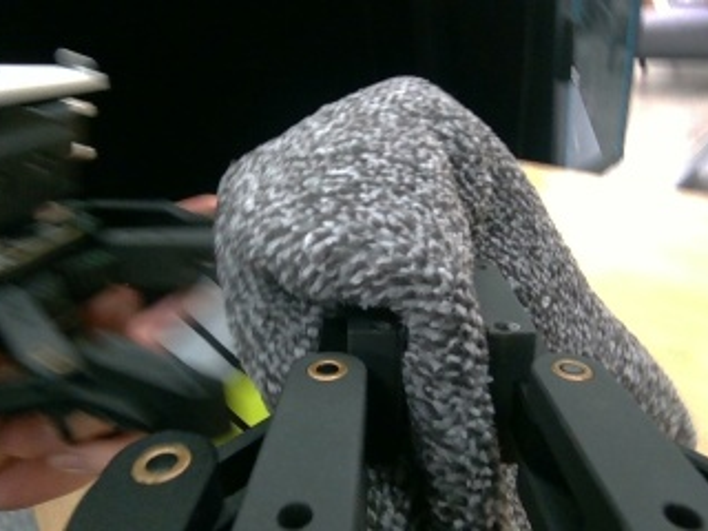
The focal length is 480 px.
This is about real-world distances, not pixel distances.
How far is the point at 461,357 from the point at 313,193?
36 mm

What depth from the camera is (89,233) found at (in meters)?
0.182

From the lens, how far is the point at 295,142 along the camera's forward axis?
93 millimetres

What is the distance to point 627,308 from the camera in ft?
1.156

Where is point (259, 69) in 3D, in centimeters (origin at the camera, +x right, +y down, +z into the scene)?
(-22.2, -46.7, 115.8)

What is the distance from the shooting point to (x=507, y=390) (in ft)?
0.246

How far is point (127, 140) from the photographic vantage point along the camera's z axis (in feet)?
3.230

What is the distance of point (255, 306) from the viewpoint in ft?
0.279

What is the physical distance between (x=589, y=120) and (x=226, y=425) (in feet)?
7.020

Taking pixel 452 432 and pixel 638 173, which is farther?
pixel 638 173

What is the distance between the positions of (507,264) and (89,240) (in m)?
0.152

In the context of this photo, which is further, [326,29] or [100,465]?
[326,29]

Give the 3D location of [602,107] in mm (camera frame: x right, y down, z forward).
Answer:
(995, -633, 1856)

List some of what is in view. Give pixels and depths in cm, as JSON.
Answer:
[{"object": "grey knitted cloth", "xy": [412, 253], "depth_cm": 7.3}]

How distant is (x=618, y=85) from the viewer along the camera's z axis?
1.785 m

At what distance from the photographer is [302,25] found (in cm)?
120.9

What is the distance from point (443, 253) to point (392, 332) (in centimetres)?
1.5

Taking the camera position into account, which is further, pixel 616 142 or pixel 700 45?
pixel 700 45
